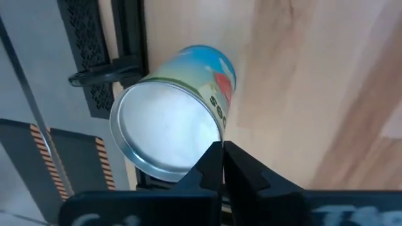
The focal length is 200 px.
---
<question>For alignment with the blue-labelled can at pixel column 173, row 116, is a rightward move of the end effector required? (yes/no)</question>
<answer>no</answer>
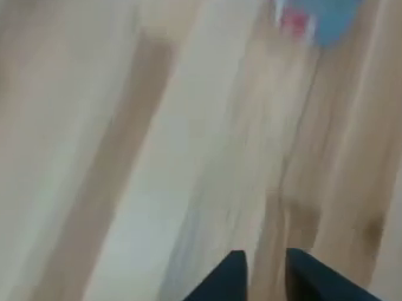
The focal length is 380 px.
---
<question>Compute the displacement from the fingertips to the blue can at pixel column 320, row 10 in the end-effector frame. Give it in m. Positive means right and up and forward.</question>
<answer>[+0.052, +0.089, +0.196]</answer>
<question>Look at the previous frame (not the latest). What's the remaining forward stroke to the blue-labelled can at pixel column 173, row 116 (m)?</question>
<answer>0.011</answer>
